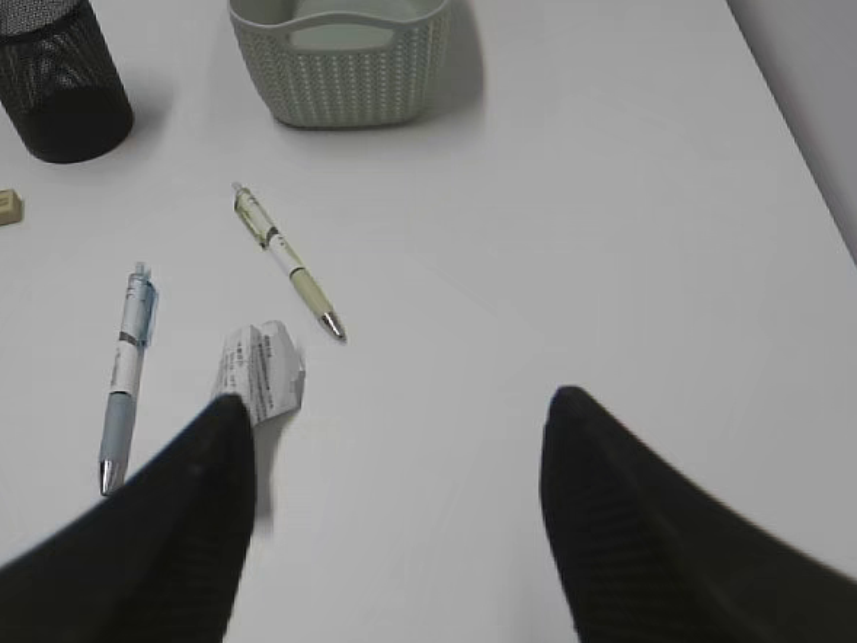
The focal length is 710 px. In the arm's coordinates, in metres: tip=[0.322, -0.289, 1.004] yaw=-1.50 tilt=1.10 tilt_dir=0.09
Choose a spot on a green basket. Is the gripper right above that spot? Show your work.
Green basket: pixel (339, 61)
Going straight down, the gripper lands: below the image
Gap right in the image: about -0.039 m
Gap up in the image: about 0.345 m
Image right, in the arm's axes = (cos(yaw), sin(yaw)) = (cos(-1.50), sin(-1.50)) = (0.071, -0.997)
Image up, in the arm's axes = (-sin(yaw), cos(yaw)) = (0.997, 0.071)
Move = gap right * image right + gap up * image up = -0.039 * (0.071, -0.997) + 0.345 * (0.997, 0.071) = (0.341, 0.063) m
Target = tip + move = (0.322, -0.289) + (0.341, 0.063) = (0.663, -0.226) m
Distance to move = sqrt(0.341^2 + 0.063^2) = 0.347 m
Lined up (within 0.02 m)? 0.347 >= 0.02, so no
